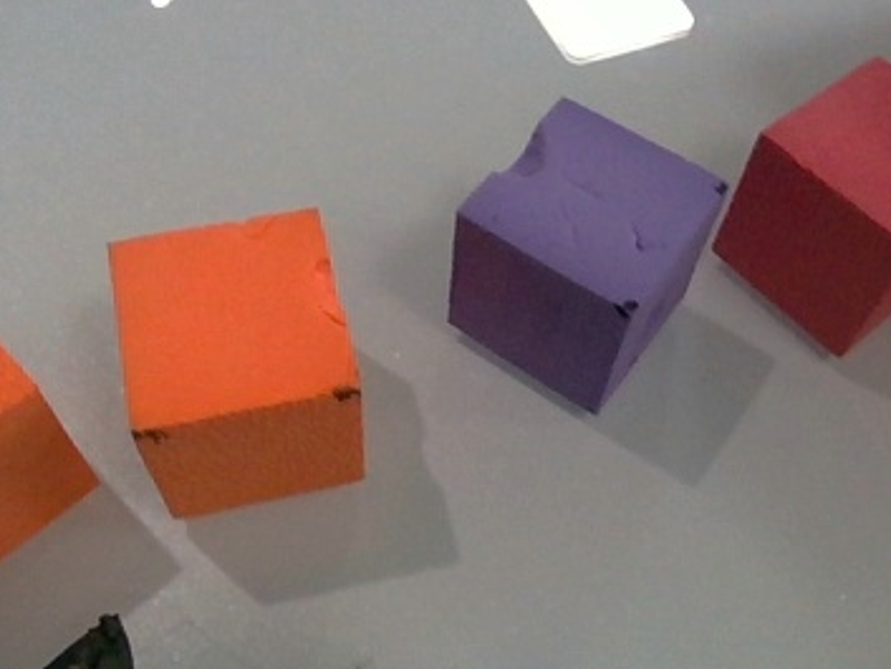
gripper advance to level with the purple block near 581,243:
19.0 cm
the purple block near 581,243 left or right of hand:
Right
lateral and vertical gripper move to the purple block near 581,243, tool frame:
3.5 cm right / 3.5 cm down
